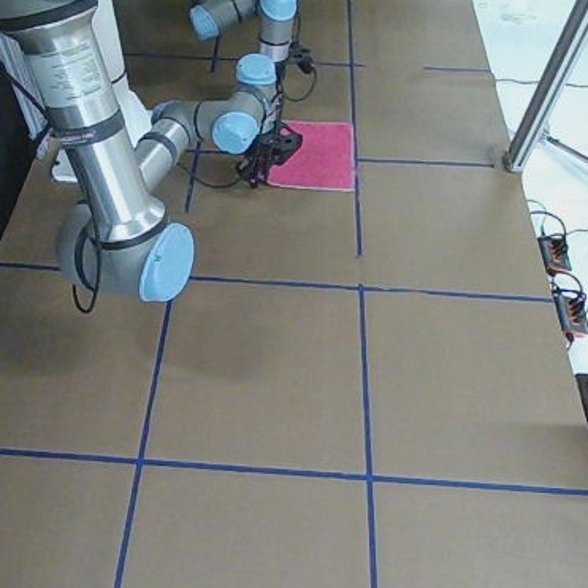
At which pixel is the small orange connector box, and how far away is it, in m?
(553, 248), 1.379 m
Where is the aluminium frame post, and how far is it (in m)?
(569, 65), 1.189 m
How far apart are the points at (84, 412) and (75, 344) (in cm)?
15.2
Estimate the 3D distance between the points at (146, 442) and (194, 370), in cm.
16.4
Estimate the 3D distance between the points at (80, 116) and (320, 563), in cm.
75.1
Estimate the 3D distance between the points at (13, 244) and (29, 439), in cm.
47.2
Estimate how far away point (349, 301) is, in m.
1.218
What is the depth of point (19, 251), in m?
1.284
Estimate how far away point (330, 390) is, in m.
1.097
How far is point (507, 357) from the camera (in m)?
1.141
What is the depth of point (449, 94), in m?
1.620
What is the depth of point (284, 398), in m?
1.089
